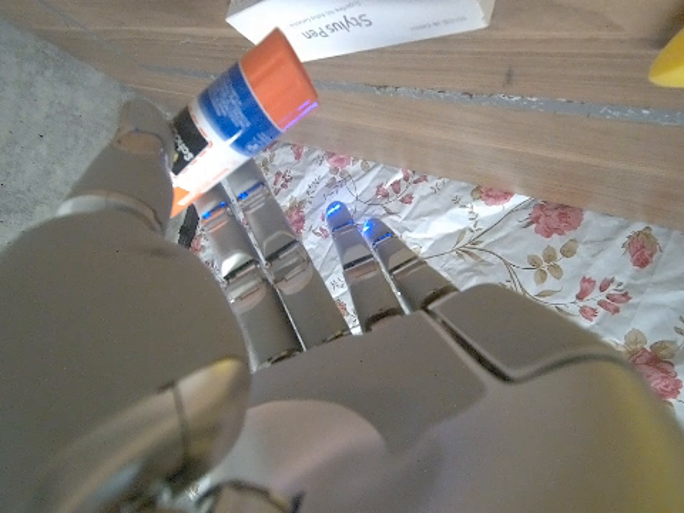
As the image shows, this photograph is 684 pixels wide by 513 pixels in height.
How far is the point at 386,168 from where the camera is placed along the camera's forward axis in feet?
1.94

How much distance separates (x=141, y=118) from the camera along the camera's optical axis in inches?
3.86

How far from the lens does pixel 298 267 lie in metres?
0.12

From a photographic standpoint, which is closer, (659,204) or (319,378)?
(319,378)

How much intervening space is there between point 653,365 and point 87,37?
845 millimetres

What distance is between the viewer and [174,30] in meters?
0.34

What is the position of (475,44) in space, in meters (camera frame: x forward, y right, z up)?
(0.214, 0.085, 0.126)

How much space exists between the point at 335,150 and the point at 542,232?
36.1cm

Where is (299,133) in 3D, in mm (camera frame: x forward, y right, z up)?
(571, -77, 202)

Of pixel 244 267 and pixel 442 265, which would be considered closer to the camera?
pixel 244 267

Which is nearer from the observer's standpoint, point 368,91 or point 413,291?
point 413,291

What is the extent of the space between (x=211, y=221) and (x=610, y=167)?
1.182 ft

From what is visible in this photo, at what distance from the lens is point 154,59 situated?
0.45 metres

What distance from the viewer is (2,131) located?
1.710 ft

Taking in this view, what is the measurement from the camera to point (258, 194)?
0.439 ft

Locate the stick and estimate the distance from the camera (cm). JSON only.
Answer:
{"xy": [240, 114], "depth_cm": 10.9}

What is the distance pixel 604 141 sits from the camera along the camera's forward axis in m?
0.28

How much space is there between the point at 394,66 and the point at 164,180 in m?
0.24

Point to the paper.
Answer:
(361,17)
